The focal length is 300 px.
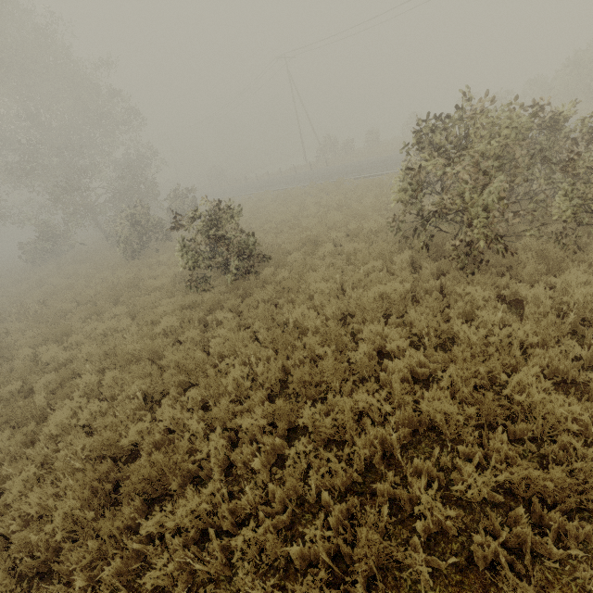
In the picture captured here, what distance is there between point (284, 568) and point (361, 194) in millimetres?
14704

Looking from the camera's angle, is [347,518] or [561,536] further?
[347,518]

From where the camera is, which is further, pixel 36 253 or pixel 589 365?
pixel 36 253

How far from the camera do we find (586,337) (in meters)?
4.43

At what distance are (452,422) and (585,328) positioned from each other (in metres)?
2.99

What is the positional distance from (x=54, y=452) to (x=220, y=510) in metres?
4.04

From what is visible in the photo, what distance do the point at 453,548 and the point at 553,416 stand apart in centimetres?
190

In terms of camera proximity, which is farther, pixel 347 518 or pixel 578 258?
pixel 578 258

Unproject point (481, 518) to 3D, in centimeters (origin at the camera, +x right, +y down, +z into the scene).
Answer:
(184, 221, 296)

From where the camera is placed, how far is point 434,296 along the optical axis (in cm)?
602

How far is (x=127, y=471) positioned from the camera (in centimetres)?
467

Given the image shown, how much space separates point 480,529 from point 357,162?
28.4 meters

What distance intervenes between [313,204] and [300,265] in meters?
9.61

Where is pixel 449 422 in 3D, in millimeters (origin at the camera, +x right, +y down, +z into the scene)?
(1976, 1630, 3820)

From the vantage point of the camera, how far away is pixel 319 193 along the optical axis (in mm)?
20750

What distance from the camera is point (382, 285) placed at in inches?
260

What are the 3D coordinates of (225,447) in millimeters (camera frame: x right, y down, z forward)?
(-1132, 2404, 4734)

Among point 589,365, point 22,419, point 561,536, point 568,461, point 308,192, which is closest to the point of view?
point 561,536

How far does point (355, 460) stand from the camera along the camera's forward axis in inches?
145

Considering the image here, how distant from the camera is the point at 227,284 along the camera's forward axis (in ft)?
33.4

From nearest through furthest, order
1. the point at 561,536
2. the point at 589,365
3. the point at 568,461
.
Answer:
1. the point at 561,536
2. the point at 568,461
3. the point at 589,365

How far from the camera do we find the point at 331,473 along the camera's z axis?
13.2ft
